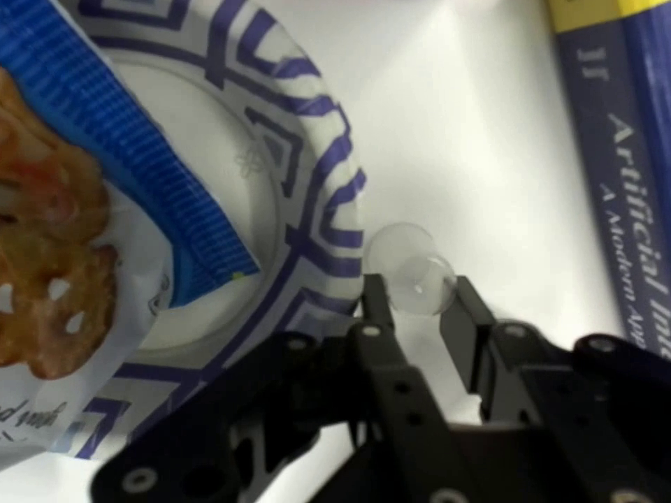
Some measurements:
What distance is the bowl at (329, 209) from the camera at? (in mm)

142

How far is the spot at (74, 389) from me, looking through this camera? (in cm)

14.0

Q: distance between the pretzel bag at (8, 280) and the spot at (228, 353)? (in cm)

7.7

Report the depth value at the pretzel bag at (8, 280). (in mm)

115

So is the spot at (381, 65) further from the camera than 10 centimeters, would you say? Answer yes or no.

yes

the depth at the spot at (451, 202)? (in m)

0.179

